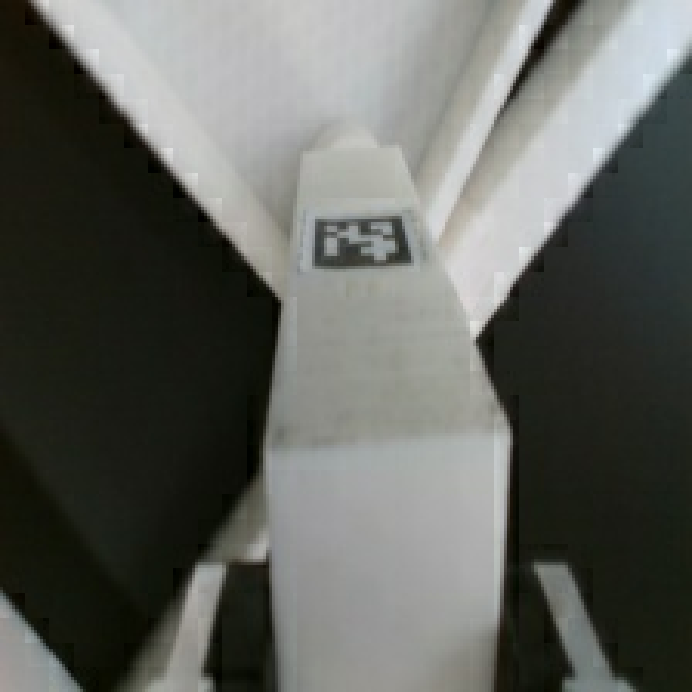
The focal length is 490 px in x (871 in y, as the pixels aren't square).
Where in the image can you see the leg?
(378, 403)

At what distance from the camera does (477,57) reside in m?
0.179

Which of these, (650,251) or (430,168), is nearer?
(430,168)

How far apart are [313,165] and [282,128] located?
0.164 ft

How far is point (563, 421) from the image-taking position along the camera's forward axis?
0.725 feet

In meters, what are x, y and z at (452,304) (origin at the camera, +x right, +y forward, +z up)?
(0.018, 0.085, 0.004)

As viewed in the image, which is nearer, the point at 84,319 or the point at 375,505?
the point at 375,505

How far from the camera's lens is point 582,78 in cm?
16.4

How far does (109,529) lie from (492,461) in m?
0.189

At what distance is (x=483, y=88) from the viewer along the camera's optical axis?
16.9cm

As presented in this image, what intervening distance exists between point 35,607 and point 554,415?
23.1cm

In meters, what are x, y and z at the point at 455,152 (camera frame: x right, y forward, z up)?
(0.036, 0.169, 0.037)

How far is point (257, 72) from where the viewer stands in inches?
6.92

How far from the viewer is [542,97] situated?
0.568ft

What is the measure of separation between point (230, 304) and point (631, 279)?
6.70 inches

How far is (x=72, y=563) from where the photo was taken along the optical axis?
20.7 centimetres

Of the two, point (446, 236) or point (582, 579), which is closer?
point (446, 236)

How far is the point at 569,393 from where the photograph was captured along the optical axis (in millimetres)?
219
